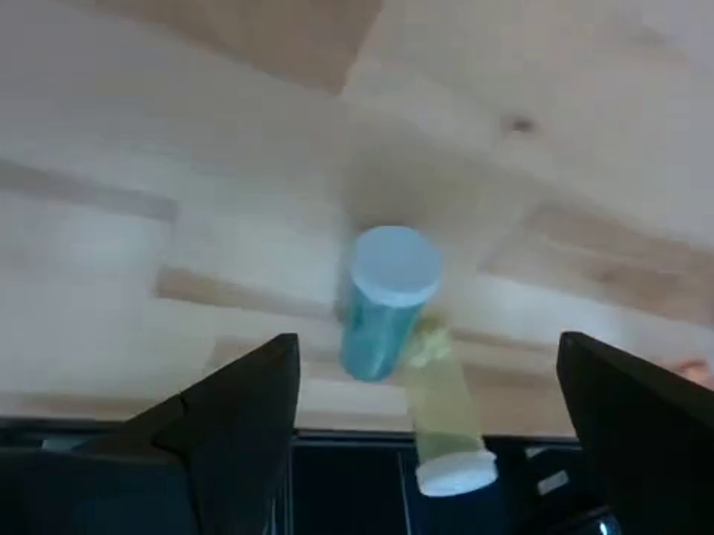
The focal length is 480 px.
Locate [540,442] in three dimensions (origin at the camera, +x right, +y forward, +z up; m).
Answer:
(0.136, 0.345, -0.129)

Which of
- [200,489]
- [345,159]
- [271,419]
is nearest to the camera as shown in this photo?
[200,489]

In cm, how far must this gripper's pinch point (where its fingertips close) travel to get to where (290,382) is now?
3.2

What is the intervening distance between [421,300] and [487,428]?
0.205 m

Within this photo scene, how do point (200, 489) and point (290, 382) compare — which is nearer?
point (200, 489)

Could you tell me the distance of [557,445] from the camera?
355mm

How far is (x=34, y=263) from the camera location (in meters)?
0.141

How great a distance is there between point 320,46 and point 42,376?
0.165 m

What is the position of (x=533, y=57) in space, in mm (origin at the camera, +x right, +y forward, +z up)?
(42, 111, 50)

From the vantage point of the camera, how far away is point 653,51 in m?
0.114

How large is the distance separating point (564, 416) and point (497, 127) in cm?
25.7

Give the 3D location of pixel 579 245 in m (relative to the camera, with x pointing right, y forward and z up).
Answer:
(0.081, 0.170, 0.008)

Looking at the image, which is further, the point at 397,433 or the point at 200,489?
the point at 397,433

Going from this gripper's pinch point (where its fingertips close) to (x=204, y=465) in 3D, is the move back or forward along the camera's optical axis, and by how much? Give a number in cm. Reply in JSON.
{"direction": "back", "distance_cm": 4.5}

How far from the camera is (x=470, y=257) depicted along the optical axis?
0.548 ft

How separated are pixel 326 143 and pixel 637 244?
127 millimetres

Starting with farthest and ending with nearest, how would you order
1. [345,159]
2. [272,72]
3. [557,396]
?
[557,396] → [345,159] → [272,72]

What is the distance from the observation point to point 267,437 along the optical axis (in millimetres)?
84

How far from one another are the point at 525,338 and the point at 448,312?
52 mm

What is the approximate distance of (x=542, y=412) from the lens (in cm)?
30.1

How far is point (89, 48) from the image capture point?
9.8 cm

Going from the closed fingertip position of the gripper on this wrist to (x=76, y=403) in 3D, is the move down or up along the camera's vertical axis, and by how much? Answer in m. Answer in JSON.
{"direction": "down", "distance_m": 0.037}

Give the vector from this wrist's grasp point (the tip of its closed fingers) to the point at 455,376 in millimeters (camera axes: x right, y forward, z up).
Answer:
(21, 73, -22)

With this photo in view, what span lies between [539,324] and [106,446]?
18.8cm

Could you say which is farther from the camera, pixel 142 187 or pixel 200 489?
pixel 142 187

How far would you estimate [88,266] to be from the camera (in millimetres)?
145

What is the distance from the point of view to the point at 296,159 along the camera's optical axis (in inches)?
4.93
